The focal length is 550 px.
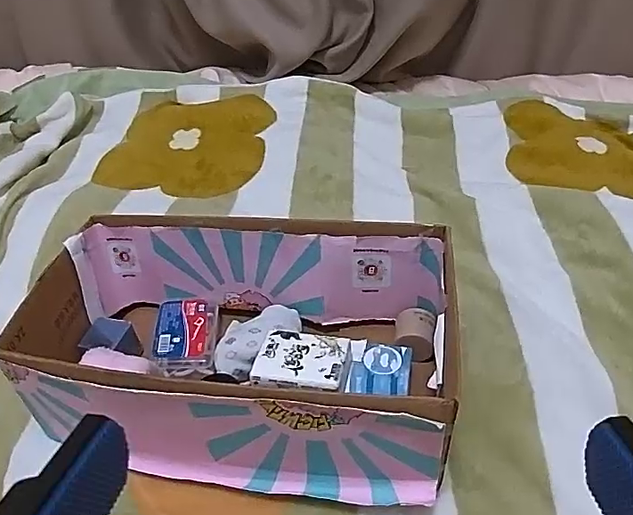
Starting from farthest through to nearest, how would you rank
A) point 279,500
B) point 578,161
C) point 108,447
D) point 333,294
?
point 578,161
point 333,294
point 279,500
point 108,447

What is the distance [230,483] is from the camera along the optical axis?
34.1 cm

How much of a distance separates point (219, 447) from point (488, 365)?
0.710 feet

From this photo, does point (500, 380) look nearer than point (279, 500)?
No

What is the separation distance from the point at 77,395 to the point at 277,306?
177mm

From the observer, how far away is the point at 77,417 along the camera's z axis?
345 mm

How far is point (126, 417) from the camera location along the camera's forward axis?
32.8cm

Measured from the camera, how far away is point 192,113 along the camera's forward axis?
78.0cm

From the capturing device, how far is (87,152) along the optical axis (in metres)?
0.743

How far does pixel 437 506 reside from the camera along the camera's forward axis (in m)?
0.332

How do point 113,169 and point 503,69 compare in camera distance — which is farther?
point 503,69

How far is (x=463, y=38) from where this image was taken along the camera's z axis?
3.030 feet

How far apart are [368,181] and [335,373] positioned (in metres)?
0.336

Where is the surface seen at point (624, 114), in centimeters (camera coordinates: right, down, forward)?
(46.6, -22.1, 71.9)

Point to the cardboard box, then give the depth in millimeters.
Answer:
(228, 363), 396 millimeters

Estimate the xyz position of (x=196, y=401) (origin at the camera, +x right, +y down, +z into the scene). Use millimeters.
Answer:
(-69, 82, 301)

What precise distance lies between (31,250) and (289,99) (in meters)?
0.431

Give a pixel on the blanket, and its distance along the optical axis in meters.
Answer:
(620, 283), 0.430 meters

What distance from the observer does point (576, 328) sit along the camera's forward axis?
1.371 ft
